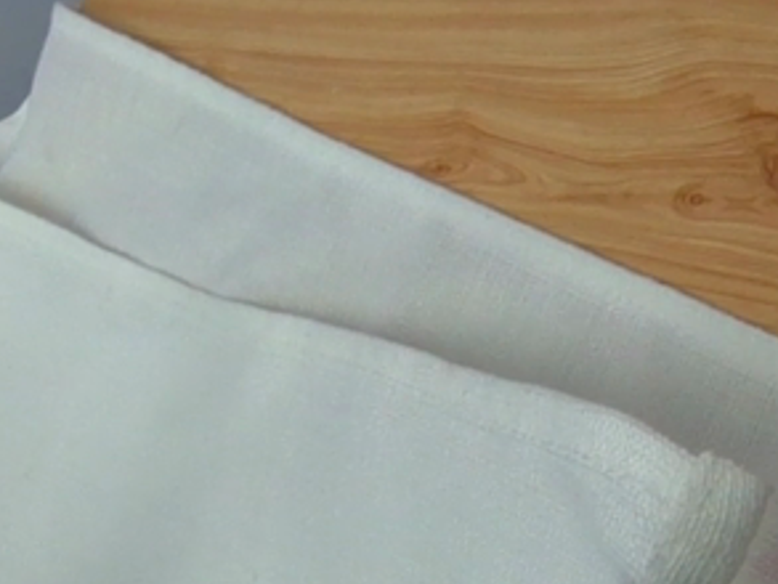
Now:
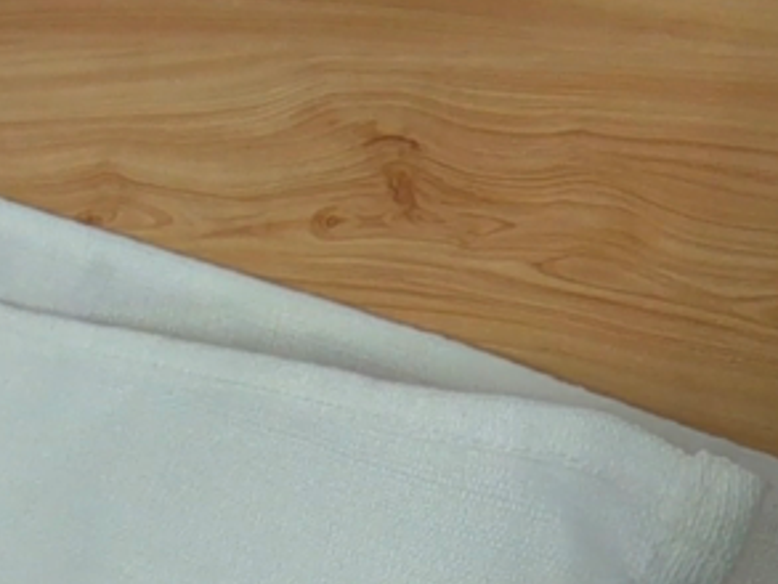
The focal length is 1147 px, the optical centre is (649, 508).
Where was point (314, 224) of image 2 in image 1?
[677, 200]
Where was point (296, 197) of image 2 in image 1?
[659, 170]
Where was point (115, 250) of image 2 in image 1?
[465, 205]
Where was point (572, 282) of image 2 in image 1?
out of view
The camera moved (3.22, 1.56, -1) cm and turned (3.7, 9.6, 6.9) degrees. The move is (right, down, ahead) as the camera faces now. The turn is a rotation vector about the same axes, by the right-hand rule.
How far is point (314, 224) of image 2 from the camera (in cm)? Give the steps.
In image 1: (677, 200)
Lens distortion: small
With the camera's turn undone = (677, 200) rotated by (-3.7, -9.6, -6.9) degrees = (452, 285)
Disparity in x = 452 - 314 = 138 px
Pixels from centre = 452 - 649 = -197 px
Depth = (focal length · move right - pixels from centre · move ahead) / disparity = (1147 · 3.22 - (-197) · (-1)) / 138 = (3693.34 - 197) / 138 = 3496.34 / 138 = 25.3 cm
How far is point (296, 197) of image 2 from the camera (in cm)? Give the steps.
In image 1: (659, 170)
Lens distortion: small
With the camera's turn undone = (659, 170) rotated by (-3.7, -9.6, -6.9) degrees = (431, 257)
Disparity in x = 431 - 296 = 135 px
Pixels from centre = 431 - 649 = -218 px
Depth = (focal length · move right - pixels from centre · move ahead) / disparity = (1147 · 3.22 - (-218) · (-1)) / 135 = (3693.34 - 218) / 135 = 3475.34 / 135 = 25.7 cm
